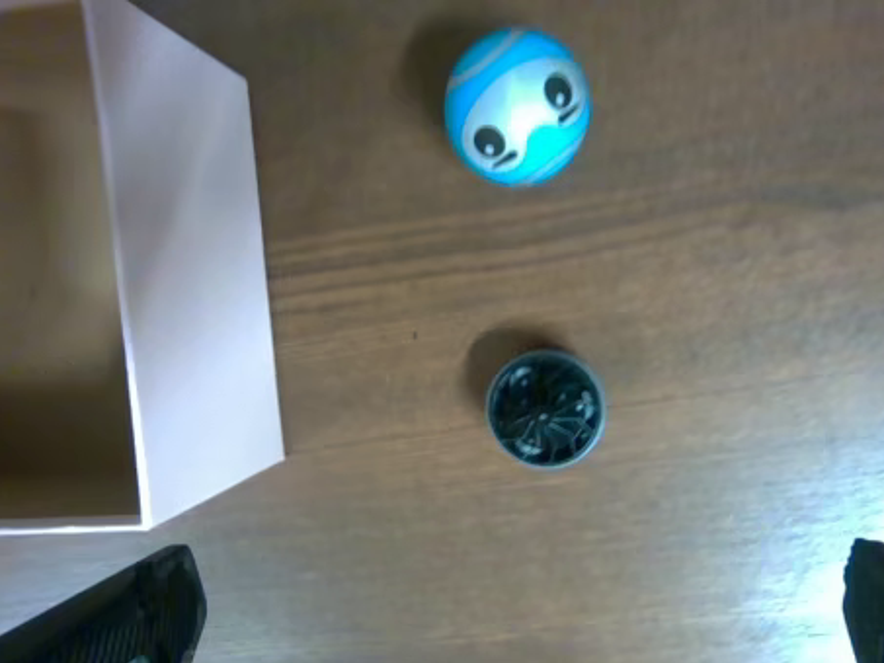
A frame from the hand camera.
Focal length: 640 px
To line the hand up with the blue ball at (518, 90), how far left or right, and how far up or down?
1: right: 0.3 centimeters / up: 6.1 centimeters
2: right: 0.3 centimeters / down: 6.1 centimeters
1
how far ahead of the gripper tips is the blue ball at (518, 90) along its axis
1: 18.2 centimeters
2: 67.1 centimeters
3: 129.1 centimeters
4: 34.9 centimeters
1
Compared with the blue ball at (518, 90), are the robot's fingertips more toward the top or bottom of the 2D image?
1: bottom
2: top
1
